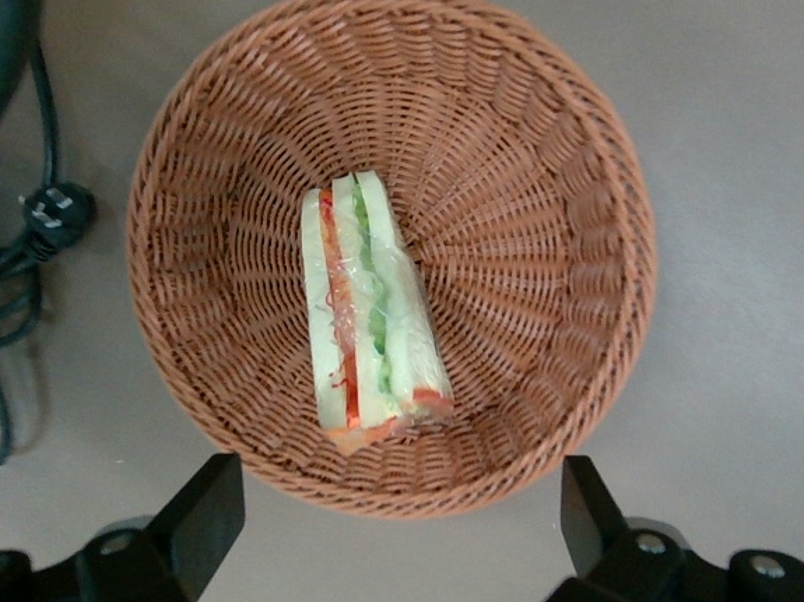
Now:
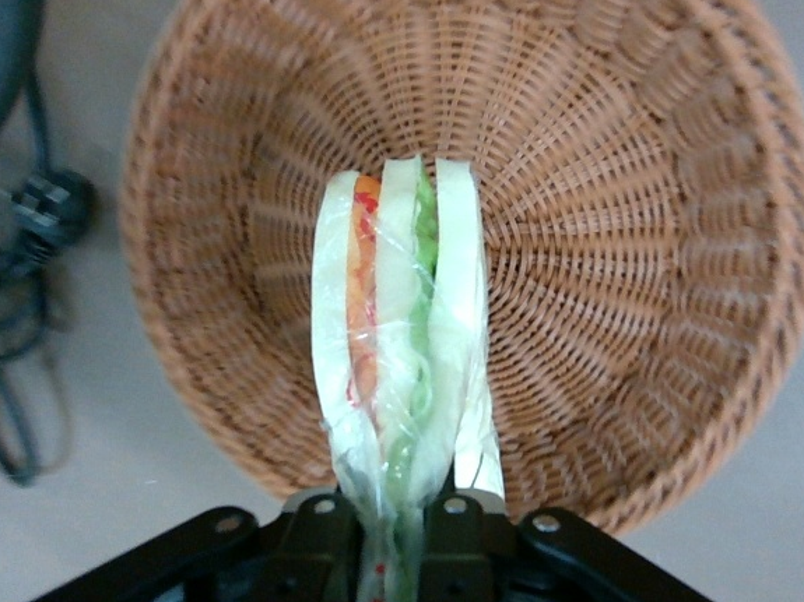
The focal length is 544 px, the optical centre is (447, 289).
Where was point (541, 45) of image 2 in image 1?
[468, 113]
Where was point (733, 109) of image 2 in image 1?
[597, 171]
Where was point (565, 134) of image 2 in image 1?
[484, 180]
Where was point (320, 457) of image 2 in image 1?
[278, 431]
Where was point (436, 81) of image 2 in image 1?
[388, 134]
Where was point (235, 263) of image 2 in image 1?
[216, 268]
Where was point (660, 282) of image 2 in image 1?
[553, 296]
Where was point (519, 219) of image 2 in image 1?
[447, 243]
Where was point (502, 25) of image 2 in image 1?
[439, 96]
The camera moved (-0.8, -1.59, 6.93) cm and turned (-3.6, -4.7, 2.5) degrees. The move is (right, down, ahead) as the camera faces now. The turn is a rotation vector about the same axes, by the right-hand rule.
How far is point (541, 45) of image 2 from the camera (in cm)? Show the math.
Same point in image 1: (468, 113)
Lens distortion: small
Without the rotation = (468, 113) rotated by (3.6, 4.7, -2.5) degrees = (505, 71)
Parallax in x = 505 − 541 = -36 px
Pixels from centre = 505 − 447 = 58 px
Depth = (focal length × move right − pixels from centre × move ahead) ÷ parallax = (544 × (-0.8) − 58 × 6.93) ÷ (-36) = (-435.2 − 401.94) ÷ (-36) = -837.14 ÷ (-36) = 23.3 cm
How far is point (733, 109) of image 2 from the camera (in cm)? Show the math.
Same point in image 1: (597, 171)
Lens distortion: small
Without the rotation = (597, 171) rotated by (3.6, 4.7, -2.5) degrees = (643, 123)
Parallax in x = 643 − 733 = -90 px
Pixels from centre = 643 − 447 = 196 px
Depth = (focal length × move right − pixels from centre × move ahead) ÷ parallax = (544 × (-0.8) − 196 × 6.93) ÷ (-90) = (-435.2 − 1358.28) ÷ (-90) = -1793.48 ÷ (-90) = 19.9 cm
